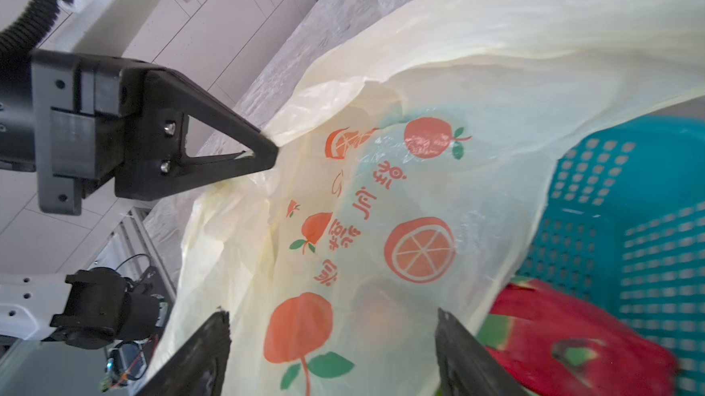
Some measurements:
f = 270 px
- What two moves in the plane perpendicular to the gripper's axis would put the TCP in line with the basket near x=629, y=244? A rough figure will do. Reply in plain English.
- You'd move 264 millimeters right and 80 millimeters down.
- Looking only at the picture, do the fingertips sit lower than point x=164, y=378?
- No.
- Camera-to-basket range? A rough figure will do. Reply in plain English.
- That's 243 millimeters.
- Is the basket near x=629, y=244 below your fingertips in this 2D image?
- No.
